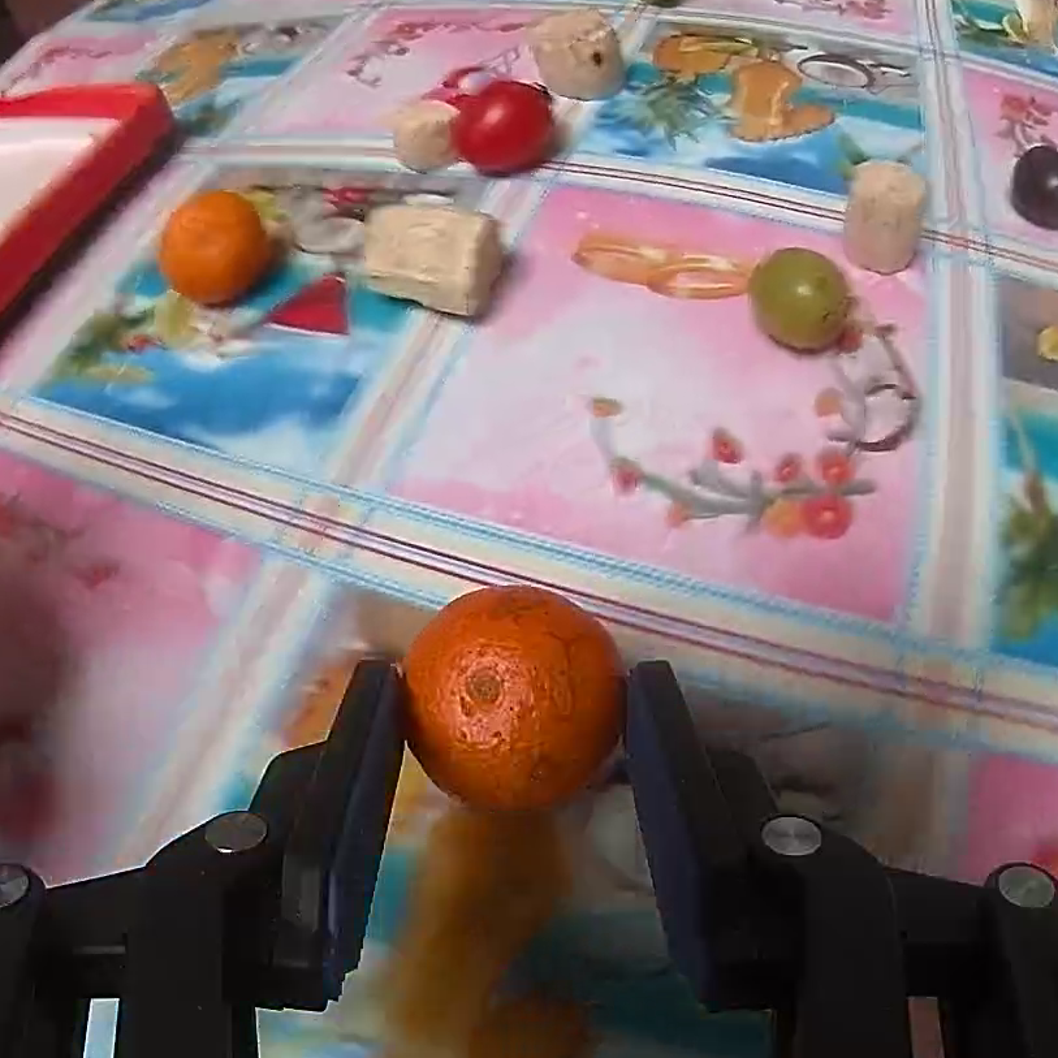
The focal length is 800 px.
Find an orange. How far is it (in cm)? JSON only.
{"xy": [513, 677], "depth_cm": 11.2}
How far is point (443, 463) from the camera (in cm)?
19.2
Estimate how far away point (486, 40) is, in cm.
32.4
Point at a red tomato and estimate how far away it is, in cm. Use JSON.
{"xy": [506, 125], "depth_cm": 23.9}
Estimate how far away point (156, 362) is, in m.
0.231
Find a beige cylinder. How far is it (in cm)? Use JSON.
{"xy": [882, 225], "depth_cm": 19.5}
